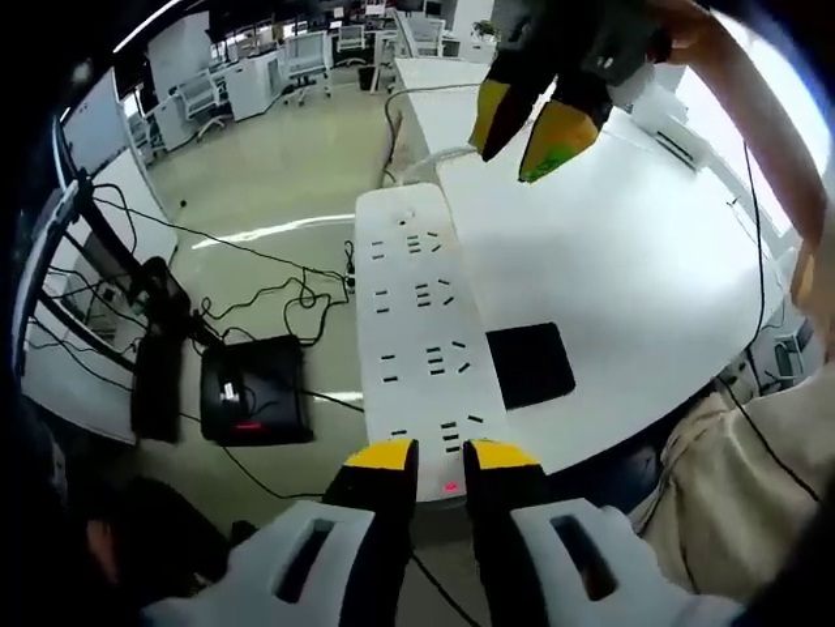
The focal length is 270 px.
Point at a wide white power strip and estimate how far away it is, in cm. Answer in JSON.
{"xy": [431, 384], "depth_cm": 14.0}
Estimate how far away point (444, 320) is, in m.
0.158
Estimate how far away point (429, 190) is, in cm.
21.6
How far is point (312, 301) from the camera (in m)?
0.998
